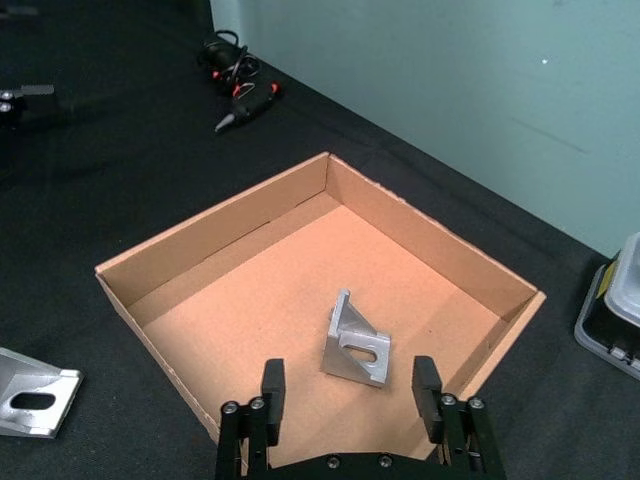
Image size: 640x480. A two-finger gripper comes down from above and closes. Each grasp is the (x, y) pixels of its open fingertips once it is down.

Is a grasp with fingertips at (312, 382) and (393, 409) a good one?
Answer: No

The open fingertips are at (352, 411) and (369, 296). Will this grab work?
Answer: Yes

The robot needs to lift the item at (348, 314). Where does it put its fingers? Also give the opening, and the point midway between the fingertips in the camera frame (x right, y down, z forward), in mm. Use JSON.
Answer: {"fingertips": [[295, 372], [389, 313]], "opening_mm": 77, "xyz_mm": [17, 64, 250]}

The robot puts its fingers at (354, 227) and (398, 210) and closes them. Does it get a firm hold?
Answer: Yes

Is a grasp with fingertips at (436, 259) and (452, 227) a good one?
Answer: No

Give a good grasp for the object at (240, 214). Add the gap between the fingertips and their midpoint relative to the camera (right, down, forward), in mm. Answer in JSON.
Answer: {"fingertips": [[102, 342], [169, 328]], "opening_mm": 39, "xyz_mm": [-112, 58, 239]}

